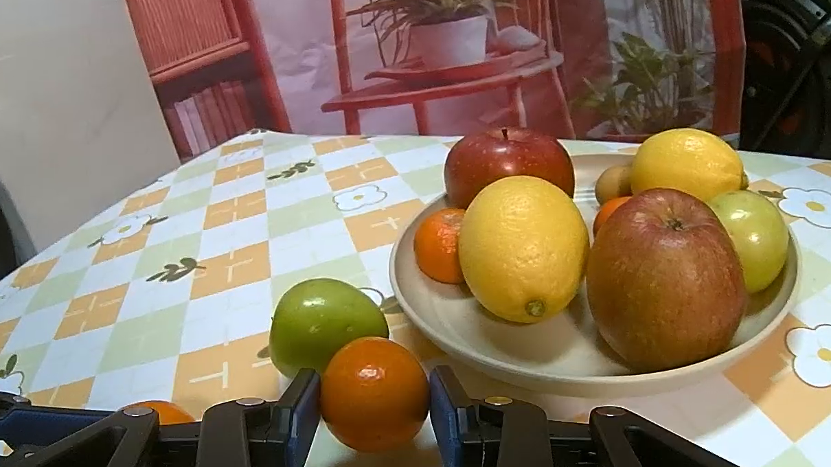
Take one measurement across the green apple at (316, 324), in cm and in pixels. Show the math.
Physical size ≈ 4.5 cm
Endpoints: (269, 350), (369, 296)
Size in pixels = sqrt((369 - 269)^2 + (350 - 296)^2) = 114 px
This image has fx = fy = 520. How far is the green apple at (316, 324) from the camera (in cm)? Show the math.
Distance from the camera = focal length * physical size / size in pixels = 520 * 4.5 / 114 = 20.5 cm
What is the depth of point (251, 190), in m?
0.456
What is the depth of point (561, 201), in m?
0.194
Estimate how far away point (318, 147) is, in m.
0.532
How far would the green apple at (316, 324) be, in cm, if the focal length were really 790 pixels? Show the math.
Distance from the camera = focal length * physical size / size in pixels = 790 * 4.5 / 114 = 31.2 cm
